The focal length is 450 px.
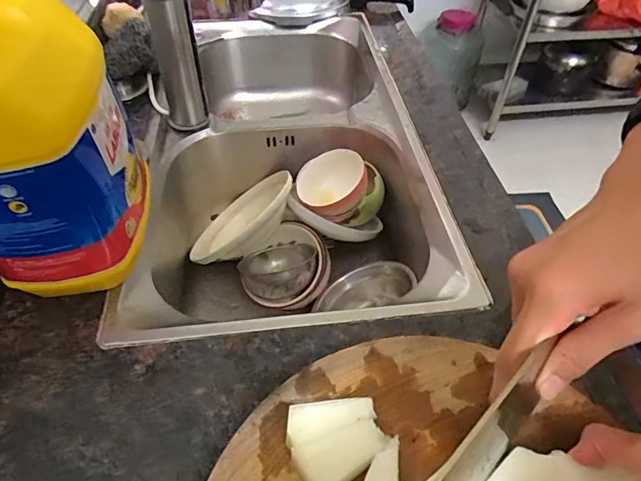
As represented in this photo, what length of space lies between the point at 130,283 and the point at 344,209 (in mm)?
322

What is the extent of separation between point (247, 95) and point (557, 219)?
4.153ft

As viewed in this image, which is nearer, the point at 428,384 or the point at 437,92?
the point at 428,384

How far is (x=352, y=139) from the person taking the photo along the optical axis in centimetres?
71.3

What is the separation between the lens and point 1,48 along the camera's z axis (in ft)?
1.010

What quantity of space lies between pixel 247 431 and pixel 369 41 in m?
0.819

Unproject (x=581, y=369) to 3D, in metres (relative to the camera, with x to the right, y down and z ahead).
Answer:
(0.152, 0.075, 0.264)

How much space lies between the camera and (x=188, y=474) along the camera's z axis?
0.352 m

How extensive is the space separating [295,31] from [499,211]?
63.3cm

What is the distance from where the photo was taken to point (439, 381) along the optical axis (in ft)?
1.191

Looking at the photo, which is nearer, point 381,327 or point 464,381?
point 464,381

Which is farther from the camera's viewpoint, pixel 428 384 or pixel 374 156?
pixel 374 156

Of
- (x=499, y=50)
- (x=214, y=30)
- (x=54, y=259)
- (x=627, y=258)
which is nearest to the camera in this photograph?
(x=627, y=258)

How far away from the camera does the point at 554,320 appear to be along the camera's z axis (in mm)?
249

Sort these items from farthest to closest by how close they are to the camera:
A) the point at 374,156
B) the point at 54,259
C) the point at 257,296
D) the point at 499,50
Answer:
the point at 499,50, the point at 374,156, the point at 257,296, the point at 54,259

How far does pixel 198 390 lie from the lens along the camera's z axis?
397 mm

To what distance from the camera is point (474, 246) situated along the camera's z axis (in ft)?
1.681

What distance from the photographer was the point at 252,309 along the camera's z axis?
2.259 feet

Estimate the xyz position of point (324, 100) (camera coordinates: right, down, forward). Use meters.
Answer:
(0.010, -0.318, 1.010)

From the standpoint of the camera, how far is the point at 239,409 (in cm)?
38.9

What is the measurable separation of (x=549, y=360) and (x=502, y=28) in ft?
6.957

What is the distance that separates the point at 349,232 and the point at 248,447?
1.302 feet

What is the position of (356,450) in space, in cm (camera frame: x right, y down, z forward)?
(2.5, 14.5, 31.2)
